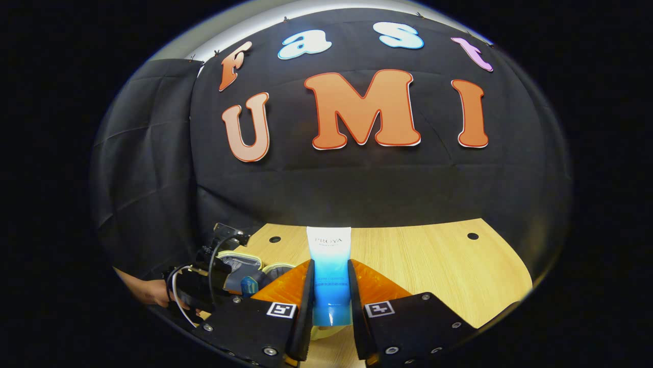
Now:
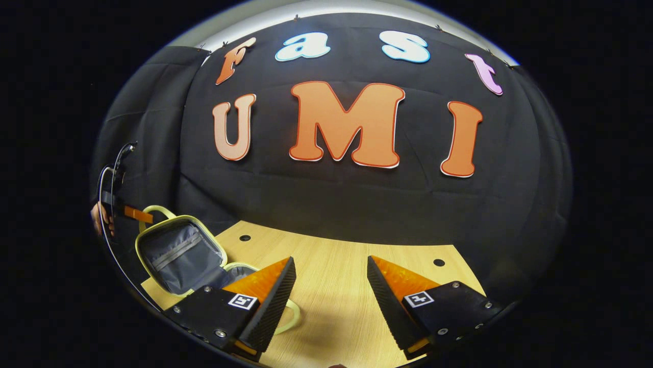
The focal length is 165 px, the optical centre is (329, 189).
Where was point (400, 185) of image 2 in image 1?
[425, 162]
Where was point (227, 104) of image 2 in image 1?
[238, 107]
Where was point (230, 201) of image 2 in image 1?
[254, 204]
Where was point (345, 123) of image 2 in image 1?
[364, 108]
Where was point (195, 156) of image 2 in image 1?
[209, 164]
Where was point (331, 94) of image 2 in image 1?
[345, 83]
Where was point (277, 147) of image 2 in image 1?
[298, 141]
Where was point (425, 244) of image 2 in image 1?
[456, 220]
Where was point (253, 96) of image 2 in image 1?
[265, 94]
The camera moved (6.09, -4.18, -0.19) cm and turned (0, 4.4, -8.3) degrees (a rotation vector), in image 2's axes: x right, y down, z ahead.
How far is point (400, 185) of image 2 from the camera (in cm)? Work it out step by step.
In image 1: (425, 162)
Lens distortion: too large to triangulate
Depth ~ 49.3 cm
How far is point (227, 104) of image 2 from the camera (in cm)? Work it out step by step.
In image 1: (238, 107)
Lens distortion: too large to triangulate
Depth ~ 50.7 cm
